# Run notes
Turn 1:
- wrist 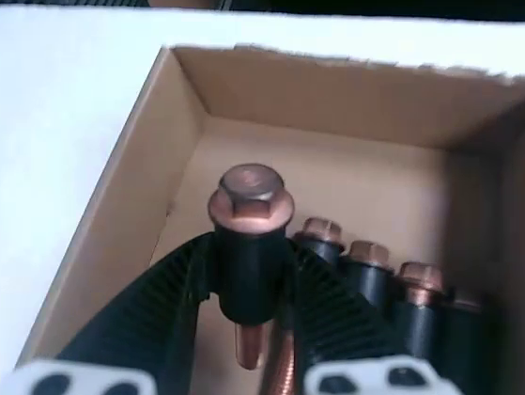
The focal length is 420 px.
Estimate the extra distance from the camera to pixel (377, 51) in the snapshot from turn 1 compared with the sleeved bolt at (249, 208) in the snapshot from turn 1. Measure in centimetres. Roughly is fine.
12
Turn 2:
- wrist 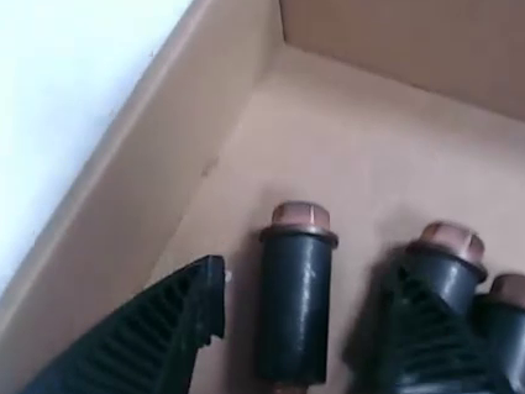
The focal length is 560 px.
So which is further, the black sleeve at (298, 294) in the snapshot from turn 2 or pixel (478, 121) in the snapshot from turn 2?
pixel (478, 121) in the snapshot from turn 2
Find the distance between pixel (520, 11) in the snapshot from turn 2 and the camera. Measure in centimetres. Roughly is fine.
15
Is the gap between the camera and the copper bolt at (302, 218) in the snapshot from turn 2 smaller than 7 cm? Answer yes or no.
No
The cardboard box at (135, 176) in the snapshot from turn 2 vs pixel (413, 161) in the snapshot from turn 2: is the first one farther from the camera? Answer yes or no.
No
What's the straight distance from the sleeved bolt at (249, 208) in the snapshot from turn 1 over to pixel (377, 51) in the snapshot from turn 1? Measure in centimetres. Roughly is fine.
16
